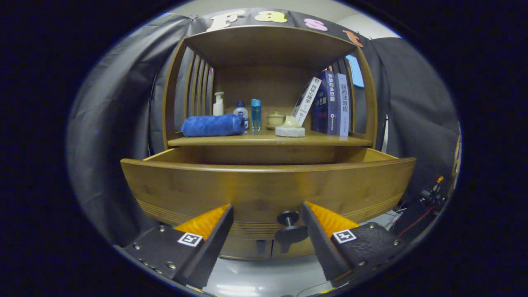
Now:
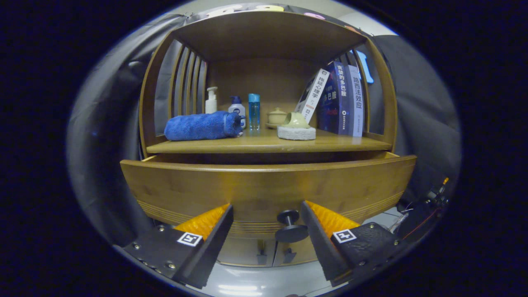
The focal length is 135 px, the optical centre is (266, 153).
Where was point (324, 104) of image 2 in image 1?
[317, 108]
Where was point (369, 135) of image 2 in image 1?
[354, 135]
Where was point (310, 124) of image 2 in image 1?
[303, 126]
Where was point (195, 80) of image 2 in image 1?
[205, 85]
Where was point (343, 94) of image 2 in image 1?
[332, 99]
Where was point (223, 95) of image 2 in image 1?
[229, 99]
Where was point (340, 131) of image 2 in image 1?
[328, 131]
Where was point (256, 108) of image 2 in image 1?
[258, 111]
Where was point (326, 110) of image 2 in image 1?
[318, 113]
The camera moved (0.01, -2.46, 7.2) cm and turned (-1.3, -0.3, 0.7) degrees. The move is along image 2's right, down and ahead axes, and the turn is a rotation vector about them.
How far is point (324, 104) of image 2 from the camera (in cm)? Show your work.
Match in image 1: (317, 108)
Lens distortion: too large to triangulate
Depth by eye ≈ 41.6 cm
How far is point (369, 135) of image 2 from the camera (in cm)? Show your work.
Match in image 1: (354, 135)
Lens distortion: too large to triangulate
Depth by eye ≈ 29.0 cm
